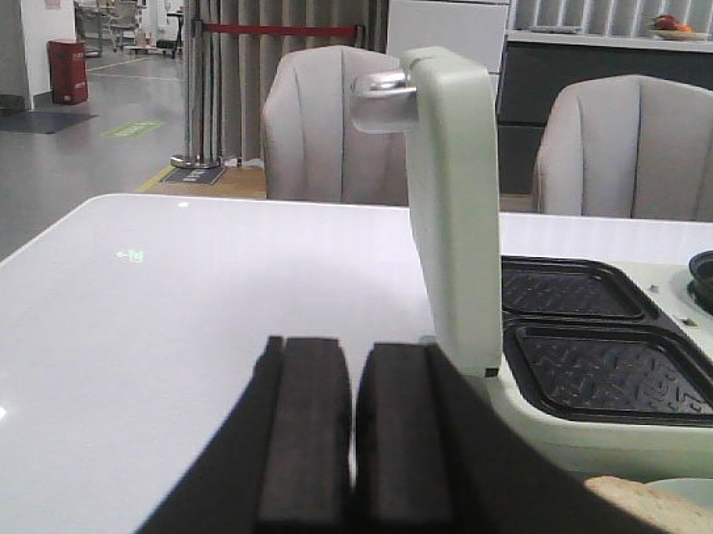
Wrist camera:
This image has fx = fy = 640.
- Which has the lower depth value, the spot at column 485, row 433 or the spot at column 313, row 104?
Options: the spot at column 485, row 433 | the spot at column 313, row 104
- the spot at column 485, row 433
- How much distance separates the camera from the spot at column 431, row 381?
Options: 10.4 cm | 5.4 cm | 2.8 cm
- 10.4 cm
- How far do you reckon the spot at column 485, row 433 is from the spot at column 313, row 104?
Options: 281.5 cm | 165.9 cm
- 165.9 cm
